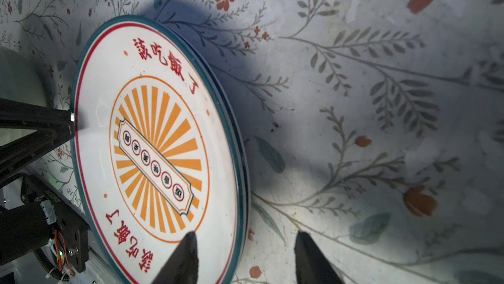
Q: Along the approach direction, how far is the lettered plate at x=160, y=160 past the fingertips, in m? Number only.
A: 0.081
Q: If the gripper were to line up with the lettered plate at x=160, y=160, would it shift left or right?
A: left
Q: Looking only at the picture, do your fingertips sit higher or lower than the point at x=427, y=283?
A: higher
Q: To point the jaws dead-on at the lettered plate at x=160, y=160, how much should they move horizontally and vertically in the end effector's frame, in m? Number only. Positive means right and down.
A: (-0.066, 0.021)
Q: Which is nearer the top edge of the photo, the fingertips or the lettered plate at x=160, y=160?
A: the lettered plate at x=160, y=160
